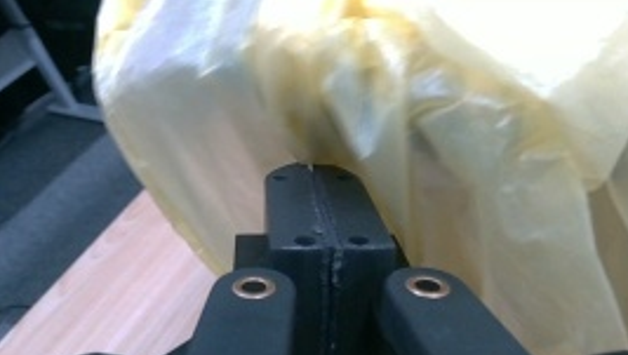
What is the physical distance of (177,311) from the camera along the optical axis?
0.372 m

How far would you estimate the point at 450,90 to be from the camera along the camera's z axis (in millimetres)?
106

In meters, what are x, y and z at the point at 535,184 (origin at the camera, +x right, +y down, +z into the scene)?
(0.043, 0.002, 0.104)

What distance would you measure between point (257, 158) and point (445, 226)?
5.0 centimetres

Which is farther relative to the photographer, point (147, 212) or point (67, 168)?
point (67, 168)

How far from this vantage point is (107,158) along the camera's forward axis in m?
1.723

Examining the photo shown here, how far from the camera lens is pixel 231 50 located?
11.6 cm

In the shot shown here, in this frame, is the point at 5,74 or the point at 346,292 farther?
the point at 5,74

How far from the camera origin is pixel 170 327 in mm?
362

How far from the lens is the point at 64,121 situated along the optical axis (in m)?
1.983

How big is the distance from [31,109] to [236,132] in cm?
223.7

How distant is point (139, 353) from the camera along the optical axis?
348 mm

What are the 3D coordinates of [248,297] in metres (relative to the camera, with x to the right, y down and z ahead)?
(-0.010, 0.017, 0.072)

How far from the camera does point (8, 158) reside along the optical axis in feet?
6.053

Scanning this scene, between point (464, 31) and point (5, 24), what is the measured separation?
6.769ft

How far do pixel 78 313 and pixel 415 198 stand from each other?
355 mm

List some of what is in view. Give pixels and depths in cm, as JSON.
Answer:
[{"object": "bag", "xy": [476, 95], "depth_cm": 10.5}]

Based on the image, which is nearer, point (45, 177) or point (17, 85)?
point (45, 177)
